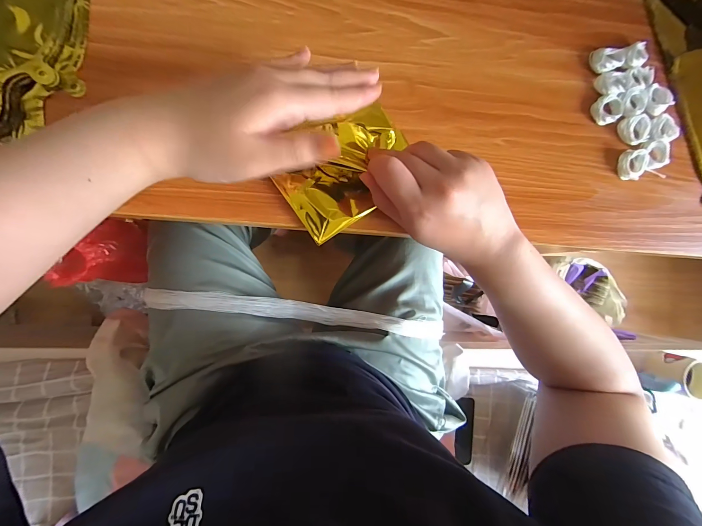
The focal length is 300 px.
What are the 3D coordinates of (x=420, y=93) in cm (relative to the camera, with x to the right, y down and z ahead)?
(6.7, -16.4, 29.5)

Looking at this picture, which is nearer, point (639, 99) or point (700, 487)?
point (639, 99)

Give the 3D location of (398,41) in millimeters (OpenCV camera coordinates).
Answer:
(45, -212, 291)

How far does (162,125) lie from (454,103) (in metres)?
0.258

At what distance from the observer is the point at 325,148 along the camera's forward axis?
0.189 m

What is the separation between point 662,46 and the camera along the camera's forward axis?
32.6 centimetres

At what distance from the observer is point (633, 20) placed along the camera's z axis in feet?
1.076

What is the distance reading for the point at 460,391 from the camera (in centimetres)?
59.4

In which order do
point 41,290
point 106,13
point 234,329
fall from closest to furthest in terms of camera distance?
point 106,13 → point 234,329 → point 41,290

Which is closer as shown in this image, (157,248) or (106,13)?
(106,13)

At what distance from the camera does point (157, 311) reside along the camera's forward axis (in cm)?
45.2

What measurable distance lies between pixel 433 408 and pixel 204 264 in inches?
16.94

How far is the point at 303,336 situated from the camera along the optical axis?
470 mm

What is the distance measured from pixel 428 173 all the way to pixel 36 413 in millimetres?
747

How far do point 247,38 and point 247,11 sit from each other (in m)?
0.033

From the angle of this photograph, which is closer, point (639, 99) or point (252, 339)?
point (639, 99)

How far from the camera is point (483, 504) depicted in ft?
0.711

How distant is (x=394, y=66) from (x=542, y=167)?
0.584 feet

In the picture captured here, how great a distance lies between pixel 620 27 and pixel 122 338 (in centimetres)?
79.4

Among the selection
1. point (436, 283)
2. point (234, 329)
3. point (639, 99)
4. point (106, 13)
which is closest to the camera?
point (106, 13)

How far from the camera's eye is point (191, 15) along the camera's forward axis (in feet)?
0.854

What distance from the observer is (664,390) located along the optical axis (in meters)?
0.644

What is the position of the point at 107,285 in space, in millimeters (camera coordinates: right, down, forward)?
(-660, 63, 824)
